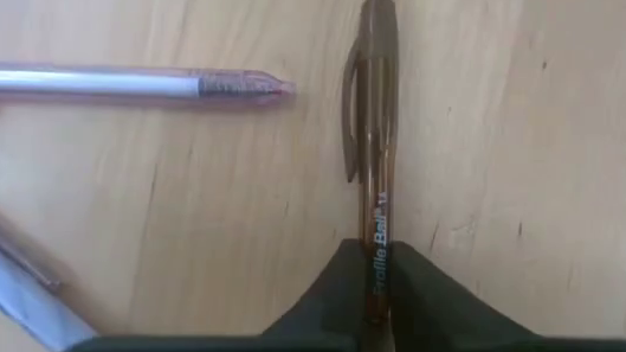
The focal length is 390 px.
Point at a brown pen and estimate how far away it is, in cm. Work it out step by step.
Pixel: (374, 56)
Edges: (344, 157), (393, 158)
Size in pixels = √((393 − 344)² + (158 − 157)²) = 49 px
Actual size ≈ 1.1 cm
Distance = focal length × actual size ÷ size in pixels = 390 × 1.1 ÷ 49 = 8.8 cm
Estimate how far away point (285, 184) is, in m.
0.089
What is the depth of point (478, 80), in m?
0.087
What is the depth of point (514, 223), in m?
0.089
